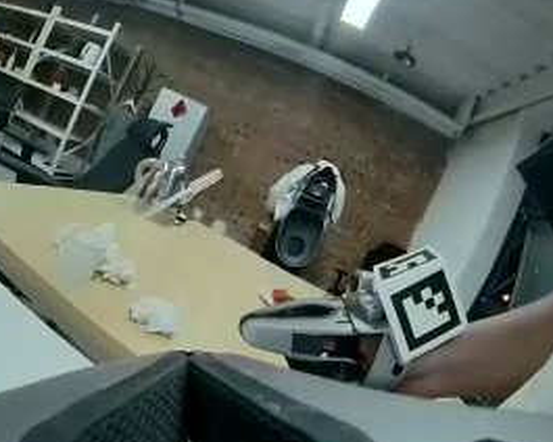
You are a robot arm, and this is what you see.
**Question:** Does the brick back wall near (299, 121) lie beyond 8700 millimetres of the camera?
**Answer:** no

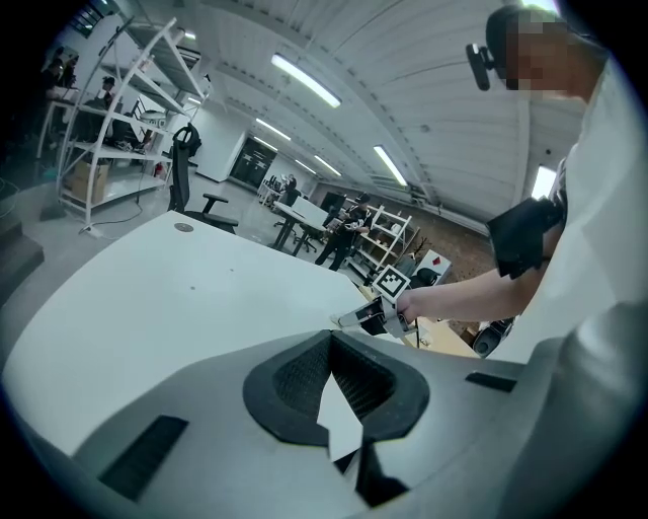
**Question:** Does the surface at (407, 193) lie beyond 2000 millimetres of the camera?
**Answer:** yes

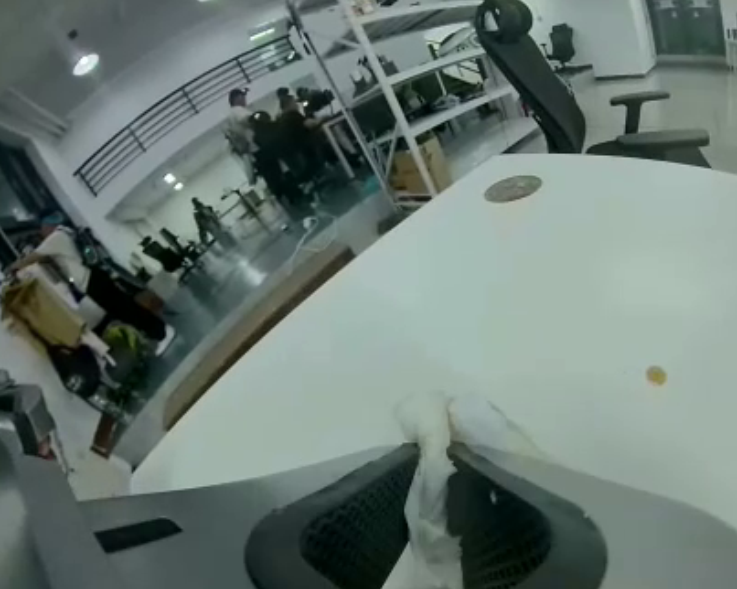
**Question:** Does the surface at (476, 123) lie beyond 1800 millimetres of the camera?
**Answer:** yes

